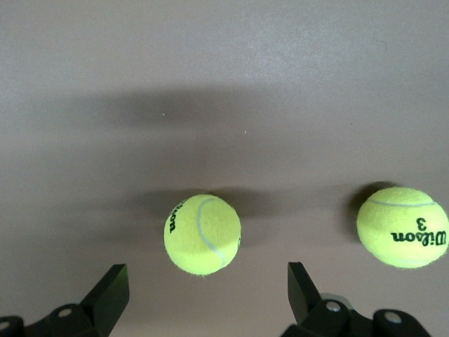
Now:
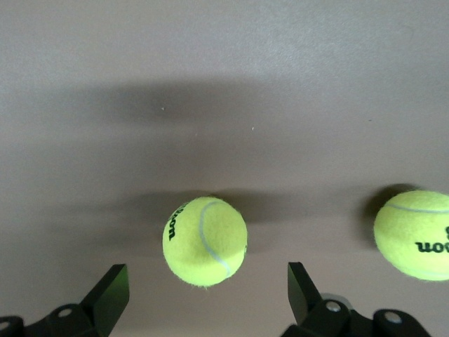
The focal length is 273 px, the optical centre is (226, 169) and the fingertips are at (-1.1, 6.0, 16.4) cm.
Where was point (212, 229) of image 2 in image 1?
[208, 222]
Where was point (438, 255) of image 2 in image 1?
[410, 243]
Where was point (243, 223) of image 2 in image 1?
[236, 218]
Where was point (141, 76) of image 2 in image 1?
[144, 86]
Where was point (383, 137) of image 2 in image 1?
[363, 139]
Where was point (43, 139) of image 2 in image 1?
[55, 143]
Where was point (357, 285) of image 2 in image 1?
[343, 276]
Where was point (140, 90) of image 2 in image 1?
[143, 98]
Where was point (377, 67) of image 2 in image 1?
[355, 77]
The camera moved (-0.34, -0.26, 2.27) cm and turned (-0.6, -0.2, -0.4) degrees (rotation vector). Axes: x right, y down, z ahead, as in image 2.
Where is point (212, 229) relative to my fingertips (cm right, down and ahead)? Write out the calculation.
Same point in image 1: (208, 222)
Lens distortion: small
With the camera's turn undone = (208, 222) rotated by (0.6, 0.2, 0.4) degrees = (209, 219)
Disparity in y = 219 - 229 = -10 px
Pixels from centre = 219 - 169 = 50 px
Depth = (focal length * move down - pixels from centre * move ahead) / disparity = (273 * (-0.26) - 50 * 2.27) / (-10) = (-70.98 - 113.5) / (-10) = -184.48 / (-10) = 18.4 cm
Right of the camera = (x - centre x) * depth / focal length = (212 - 226) * 18.4 / 273 = -0.9 cm
Down from the camera = (y - centre y) * depth / focal length = (229 - 169) * 18.4 / 273 = 4.0 cm
Offset = (right, down, depth) - fingertips = (-0.9, 4.0, 18.4) - (-1.1, 6.0, 16.4) = (0.2, -2.0, 2.0) cm
Is that point where the fingertips would close? no
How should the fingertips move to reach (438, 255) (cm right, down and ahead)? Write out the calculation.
Same point in image 1: (410, 243)
Lens distortion: small
With the camera's turn undone = (410, 243) rotated by (0.6, 0.2, 0.4) degrees = (410, 241)
Disparity in x = 410 - 438 = -28 px
Pixels from centre = 410 - 226 = 184 px
Depth = (focal length * move right - pixels from centre * move ahead) / disparity = (273 * (-0.34) - 184 * 2.27) / (-28) = (-92.82 - 417.68) / (-28) = -510.5 / (-28) = 18.2 cm
Right of the camera ≈ 14.4 cm
Down from the camera ≈ 5.8 cm
Offset = (right, down, depth) - fingertips = (14.4, 5.8, 18.2) - (-1.1, 6.0, 16.4) = (15.5, -0.2, 1.8) cm
Is that point where the fingertips would close? no
